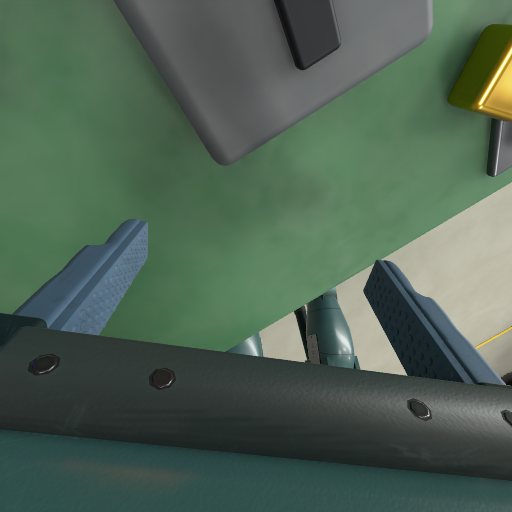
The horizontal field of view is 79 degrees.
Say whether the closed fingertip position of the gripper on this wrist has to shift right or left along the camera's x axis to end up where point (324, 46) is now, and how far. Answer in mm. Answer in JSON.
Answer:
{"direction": "right", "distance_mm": 26}

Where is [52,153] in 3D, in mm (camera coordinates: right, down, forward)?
(-113, -57, 171)

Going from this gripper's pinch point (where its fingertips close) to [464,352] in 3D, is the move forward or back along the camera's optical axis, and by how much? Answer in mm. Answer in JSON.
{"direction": "back", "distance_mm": 53}

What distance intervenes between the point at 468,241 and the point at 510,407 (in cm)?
220.4

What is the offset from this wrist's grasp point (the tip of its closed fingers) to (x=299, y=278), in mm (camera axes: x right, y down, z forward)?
(39, 21, 147)

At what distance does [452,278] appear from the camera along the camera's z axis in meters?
2.089

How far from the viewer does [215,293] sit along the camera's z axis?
0.905 feet

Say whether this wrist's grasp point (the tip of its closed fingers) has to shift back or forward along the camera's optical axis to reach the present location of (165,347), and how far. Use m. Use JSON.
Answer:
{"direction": "back", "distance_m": 0.090}

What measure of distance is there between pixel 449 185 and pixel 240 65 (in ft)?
0.794

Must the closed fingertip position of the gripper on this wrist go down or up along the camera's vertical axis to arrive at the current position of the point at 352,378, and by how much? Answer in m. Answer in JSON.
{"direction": "down", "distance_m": 0.025}

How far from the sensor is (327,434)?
5.3cm

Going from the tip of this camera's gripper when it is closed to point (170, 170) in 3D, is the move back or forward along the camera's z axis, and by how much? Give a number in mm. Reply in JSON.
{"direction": "forward", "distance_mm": 45}

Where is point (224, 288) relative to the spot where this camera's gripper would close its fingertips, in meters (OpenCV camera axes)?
(-0.031, 0.028, 0.123)

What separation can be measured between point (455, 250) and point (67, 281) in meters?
2.214

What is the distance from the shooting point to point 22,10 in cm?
13.5

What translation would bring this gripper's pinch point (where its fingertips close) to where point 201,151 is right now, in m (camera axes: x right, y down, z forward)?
(-0.038, -0.068, 0.044)

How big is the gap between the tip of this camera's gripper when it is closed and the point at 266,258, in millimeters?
117

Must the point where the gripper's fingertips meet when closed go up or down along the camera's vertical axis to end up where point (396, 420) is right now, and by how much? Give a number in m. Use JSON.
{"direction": "down", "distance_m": 0.030}

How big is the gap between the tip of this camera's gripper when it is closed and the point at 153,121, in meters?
0.103

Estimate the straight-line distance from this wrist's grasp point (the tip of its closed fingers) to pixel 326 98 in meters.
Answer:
0.087
